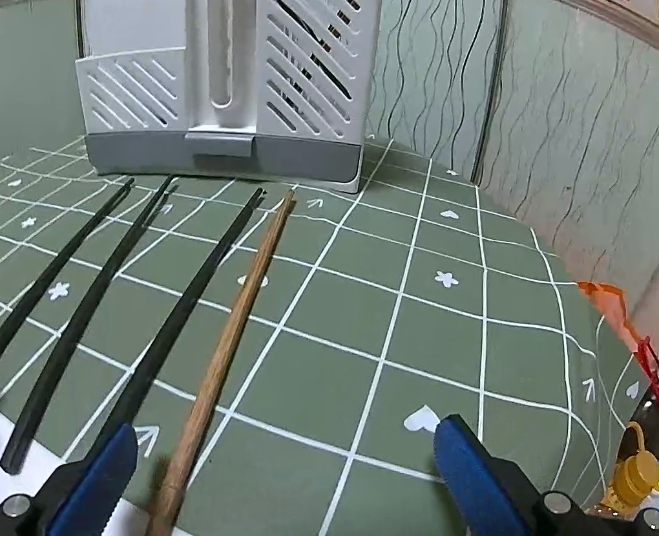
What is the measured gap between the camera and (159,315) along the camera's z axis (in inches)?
6.91

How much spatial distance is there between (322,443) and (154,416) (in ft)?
0.212

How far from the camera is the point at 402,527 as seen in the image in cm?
10.9

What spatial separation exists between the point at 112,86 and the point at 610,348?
41.9cm

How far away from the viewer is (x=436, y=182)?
362 millimetres

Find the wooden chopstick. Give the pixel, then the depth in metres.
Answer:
[223, 371], 0.154 metres

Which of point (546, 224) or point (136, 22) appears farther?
point (546, 224)

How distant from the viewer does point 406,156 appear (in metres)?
0.405

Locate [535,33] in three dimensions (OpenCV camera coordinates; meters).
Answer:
(0.336, -0.381, 0.492)

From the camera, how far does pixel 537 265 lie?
25.0 cm

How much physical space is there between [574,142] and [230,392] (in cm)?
67.4

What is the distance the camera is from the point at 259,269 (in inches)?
8.13

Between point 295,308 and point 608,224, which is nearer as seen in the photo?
point 295,308

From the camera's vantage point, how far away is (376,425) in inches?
5.62

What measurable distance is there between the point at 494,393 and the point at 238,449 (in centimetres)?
11.3

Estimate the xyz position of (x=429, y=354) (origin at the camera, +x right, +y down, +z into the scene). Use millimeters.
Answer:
(47, 39, 178)

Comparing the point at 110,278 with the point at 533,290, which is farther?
the point at 533,290

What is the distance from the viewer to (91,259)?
0.672 feet
